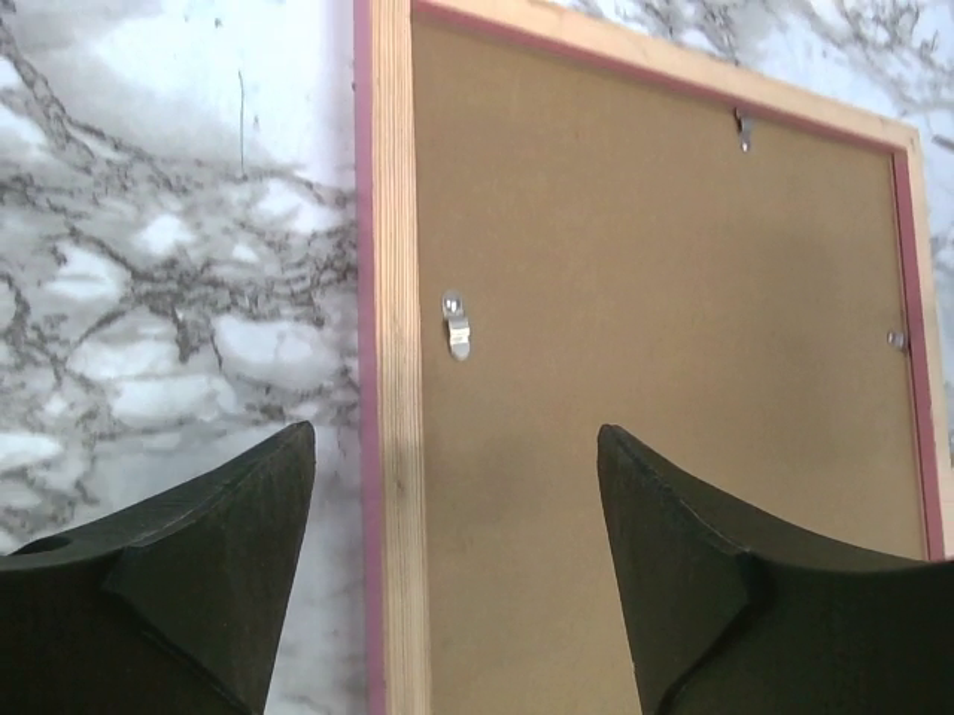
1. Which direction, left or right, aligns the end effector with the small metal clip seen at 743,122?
Right.
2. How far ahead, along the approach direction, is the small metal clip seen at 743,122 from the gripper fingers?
194mm.
